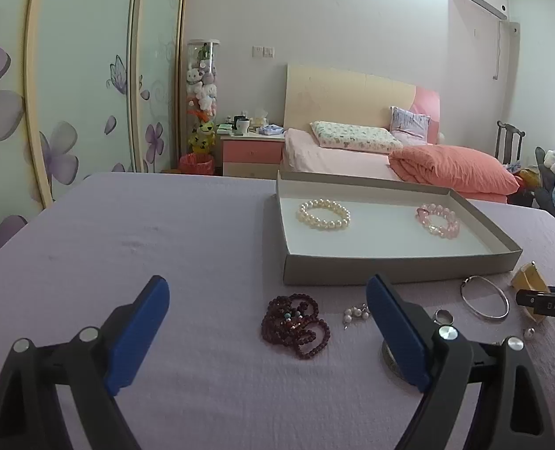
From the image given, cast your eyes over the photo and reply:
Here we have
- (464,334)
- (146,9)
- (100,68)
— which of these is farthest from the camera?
(146,9)

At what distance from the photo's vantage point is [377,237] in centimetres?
32.3

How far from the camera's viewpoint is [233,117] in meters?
2.089

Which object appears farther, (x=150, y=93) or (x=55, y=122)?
(x=150, y=93)

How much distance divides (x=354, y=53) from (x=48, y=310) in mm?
2437

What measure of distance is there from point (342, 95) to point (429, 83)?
95.2 cm

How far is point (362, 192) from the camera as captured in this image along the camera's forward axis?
1.359 ft

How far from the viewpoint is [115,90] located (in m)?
1.004

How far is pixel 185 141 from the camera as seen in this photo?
208.9 cm

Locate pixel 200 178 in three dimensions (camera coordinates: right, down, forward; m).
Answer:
(-0.129, -0.077, 0.437)

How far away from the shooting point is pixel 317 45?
6.028 ft

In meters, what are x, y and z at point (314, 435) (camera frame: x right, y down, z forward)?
(0.023, 0.128, 0.126)

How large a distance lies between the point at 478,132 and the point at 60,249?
3.378m

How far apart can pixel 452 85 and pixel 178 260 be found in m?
2.908

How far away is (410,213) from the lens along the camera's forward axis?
0.389m

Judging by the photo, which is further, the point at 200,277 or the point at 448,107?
the point at 448,107

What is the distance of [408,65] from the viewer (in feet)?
6.325

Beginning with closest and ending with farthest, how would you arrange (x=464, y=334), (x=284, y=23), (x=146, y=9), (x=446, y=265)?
(x=464, y=334), (x=446, y=265), (x=146, y=9), (x=284, y=23)

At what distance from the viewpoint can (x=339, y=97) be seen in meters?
2.004

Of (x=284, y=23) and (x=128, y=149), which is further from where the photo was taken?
(x=284, y=23)

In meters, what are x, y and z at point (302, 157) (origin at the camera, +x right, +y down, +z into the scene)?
(0.146, -0.391, 1.547)

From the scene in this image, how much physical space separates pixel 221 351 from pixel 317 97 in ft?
7.093

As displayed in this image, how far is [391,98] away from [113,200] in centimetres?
233.3
